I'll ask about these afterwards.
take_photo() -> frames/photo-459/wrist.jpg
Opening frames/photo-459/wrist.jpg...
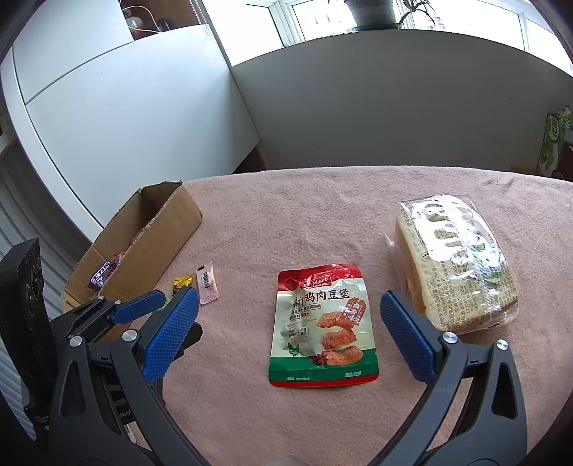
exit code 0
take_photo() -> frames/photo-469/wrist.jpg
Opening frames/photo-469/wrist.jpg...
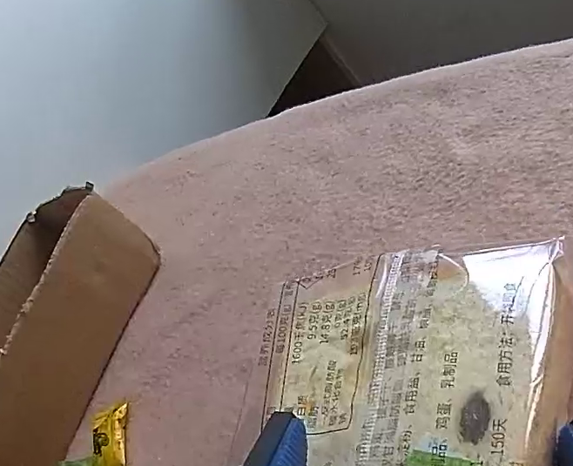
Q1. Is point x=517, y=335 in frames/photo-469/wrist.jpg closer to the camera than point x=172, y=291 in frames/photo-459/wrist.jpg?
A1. Yes

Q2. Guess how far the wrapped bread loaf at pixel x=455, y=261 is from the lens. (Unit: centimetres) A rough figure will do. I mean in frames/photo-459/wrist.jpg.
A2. 11 cm

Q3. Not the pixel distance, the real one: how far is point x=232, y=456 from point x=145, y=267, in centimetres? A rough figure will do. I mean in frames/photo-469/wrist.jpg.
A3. 16 cm

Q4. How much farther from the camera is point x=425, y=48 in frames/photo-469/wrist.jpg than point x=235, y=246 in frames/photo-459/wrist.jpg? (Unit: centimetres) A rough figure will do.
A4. 51 cm

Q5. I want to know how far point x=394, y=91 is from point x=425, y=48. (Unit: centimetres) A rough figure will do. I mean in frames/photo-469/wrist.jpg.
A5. 54 cm

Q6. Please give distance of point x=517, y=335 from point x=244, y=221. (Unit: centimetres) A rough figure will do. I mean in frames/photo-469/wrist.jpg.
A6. 20 cm

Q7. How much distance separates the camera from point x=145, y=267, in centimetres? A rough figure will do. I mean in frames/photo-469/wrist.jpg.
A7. 32 cm

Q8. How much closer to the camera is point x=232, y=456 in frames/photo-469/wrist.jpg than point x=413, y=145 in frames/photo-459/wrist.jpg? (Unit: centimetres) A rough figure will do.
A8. 40 cm

